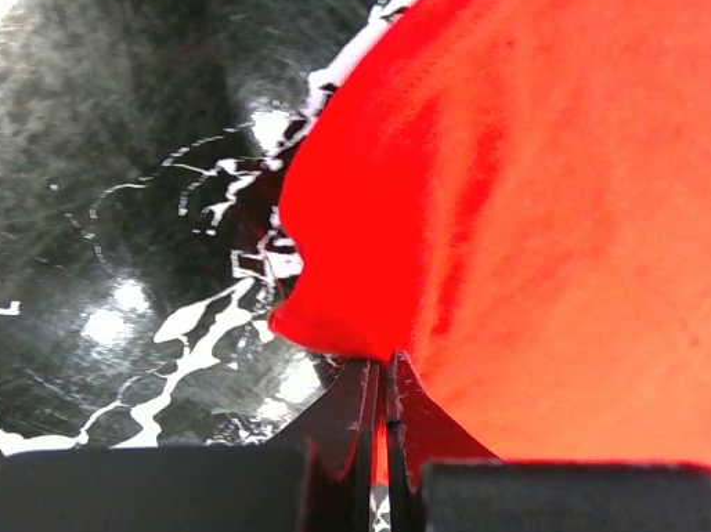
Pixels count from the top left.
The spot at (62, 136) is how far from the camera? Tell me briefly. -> Roughly 4.8 in from the viewpoint.
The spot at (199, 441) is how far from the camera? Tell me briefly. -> Roughly 6.6 in from the viewpoint.
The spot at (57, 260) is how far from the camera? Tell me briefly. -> Roughly 5.2 in from the viewpoint.
